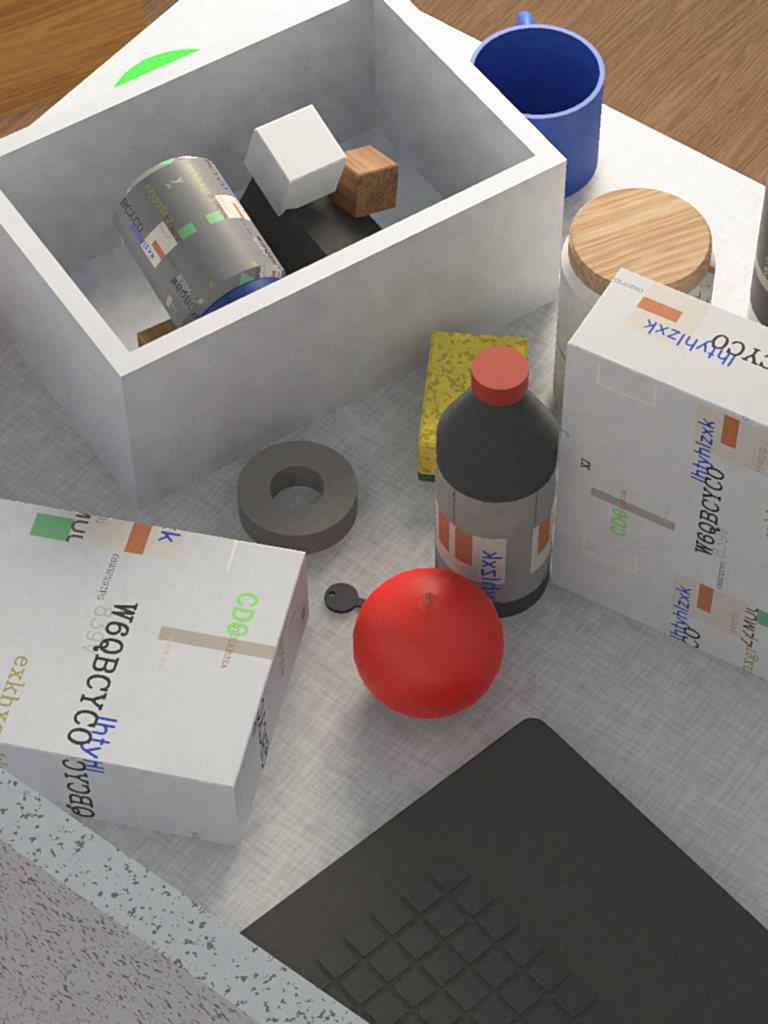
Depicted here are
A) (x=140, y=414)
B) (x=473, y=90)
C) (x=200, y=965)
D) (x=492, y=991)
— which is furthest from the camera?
(x=473, y=90)

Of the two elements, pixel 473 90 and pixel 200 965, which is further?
pixel 473 90

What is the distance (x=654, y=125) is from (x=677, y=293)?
1.63 m

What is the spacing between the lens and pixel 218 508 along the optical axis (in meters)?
1.53

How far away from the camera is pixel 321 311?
4.927 feet

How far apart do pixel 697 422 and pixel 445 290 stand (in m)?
0.28

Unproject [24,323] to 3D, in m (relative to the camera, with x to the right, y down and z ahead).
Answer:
(-0.214, -0.112, 1.566)

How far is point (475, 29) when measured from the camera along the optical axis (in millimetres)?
3045

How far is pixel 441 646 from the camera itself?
1388mm

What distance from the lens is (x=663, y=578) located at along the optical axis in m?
1.44

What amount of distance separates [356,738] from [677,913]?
203 millimetres

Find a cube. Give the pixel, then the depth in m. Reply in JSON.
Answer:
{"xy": [295, 160], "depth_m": 1.547}

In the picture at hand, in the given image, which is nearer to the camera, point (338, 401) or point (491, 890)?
point (491, 890)

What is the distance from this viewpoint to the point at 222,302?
1489mm

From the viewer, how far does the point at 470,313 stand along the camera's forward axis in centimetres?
158.9

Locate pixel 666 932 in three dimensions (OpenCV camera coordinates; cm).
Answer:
(14.5, 21.6, 134.8)

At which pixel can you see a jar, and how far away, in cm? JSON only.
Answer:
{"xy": [192, 239], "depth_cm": 149.8}

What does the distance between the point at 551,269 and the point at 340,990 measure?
494mm

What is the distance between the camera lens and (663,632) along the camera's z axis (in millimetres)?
1475
